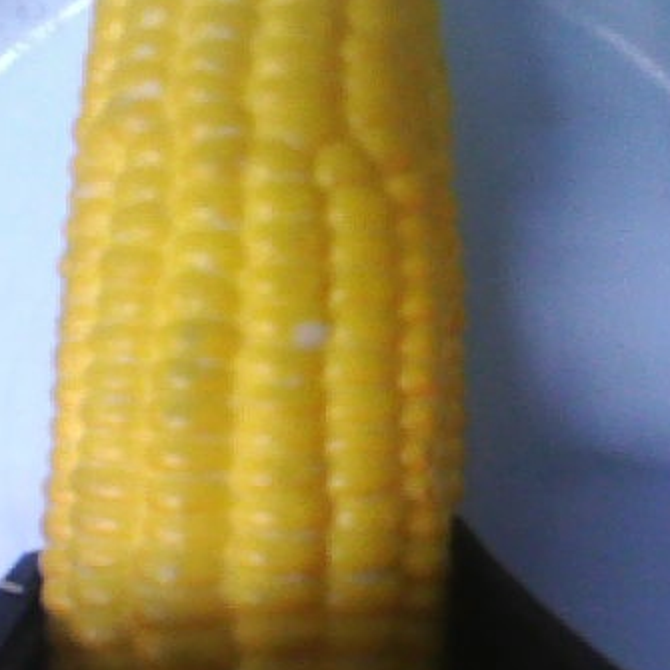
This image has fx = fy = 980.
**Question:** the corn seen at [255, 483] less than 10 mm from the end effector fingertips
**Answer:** no

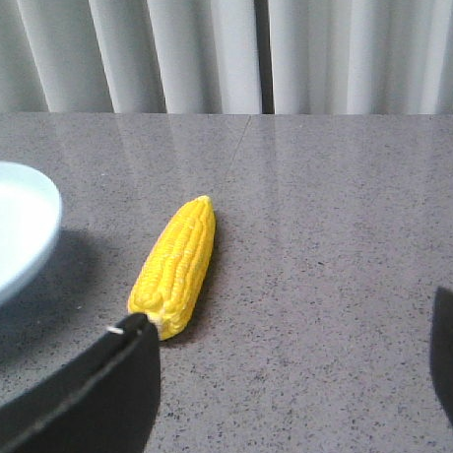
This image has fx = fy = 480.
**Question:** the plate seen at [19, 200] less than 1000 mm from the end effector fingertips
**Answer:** yes

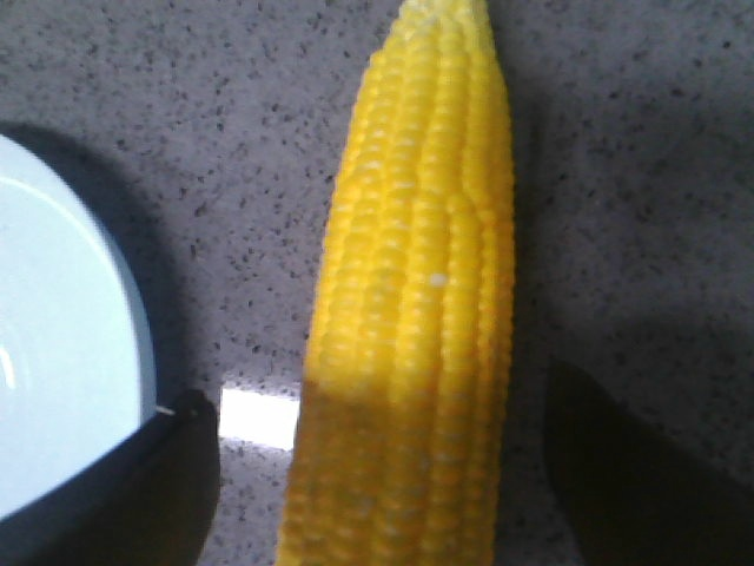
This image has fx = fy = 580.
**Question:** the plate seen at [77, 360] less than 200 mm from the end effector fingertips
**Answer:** yes

